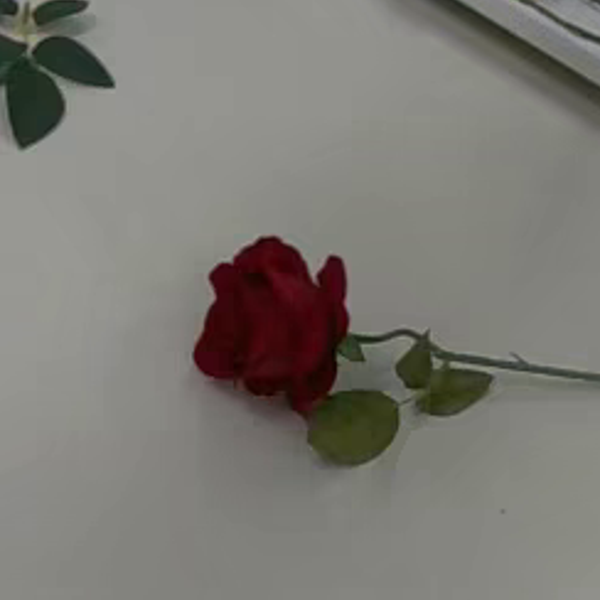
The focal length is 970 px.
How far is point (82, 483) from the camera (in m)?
0.480
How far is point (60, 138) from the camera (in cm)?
61.6
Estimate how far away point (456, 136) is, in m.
0.747
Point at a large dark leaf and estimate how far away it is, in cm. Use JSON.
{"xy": [35, 104], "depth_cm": 62.0}
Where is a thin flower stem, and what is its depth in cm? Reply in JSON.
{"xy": [367, 340], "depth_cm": 55.5}
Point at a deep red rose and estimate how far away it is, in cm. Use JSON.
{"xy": [264, 318], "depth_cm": 49.1}
